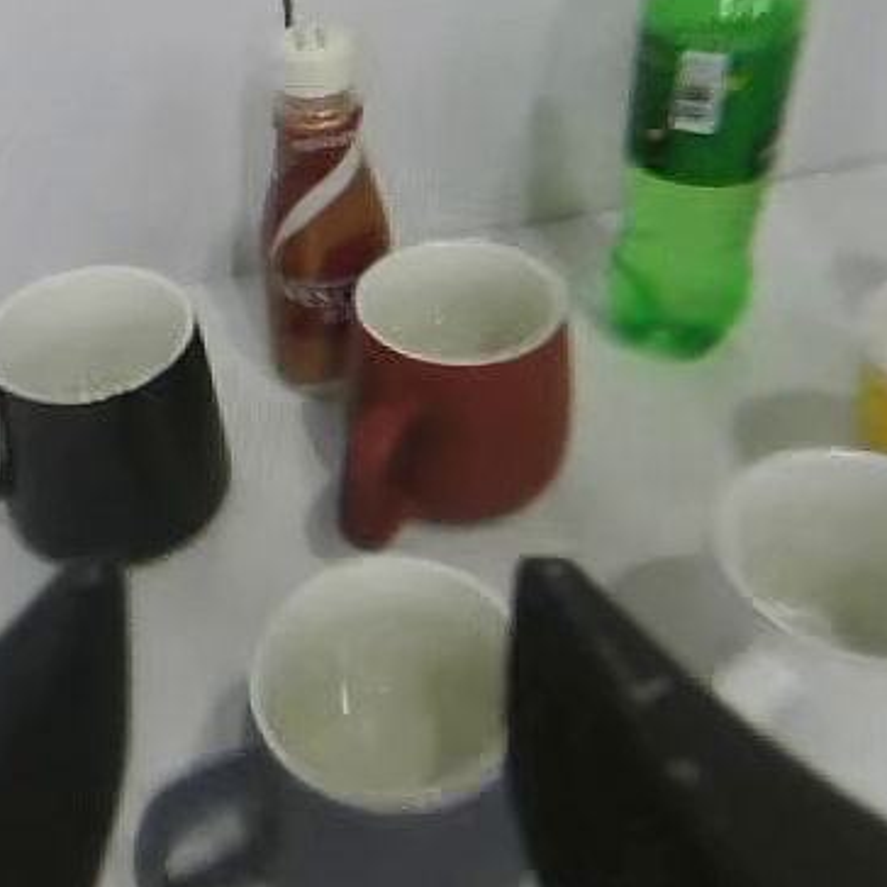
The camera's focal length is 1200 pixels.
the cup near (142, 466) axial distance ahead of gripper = 28.9 cm
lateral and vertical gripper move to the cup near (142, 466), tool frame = Left 5.7 cm and down 13.0 cm
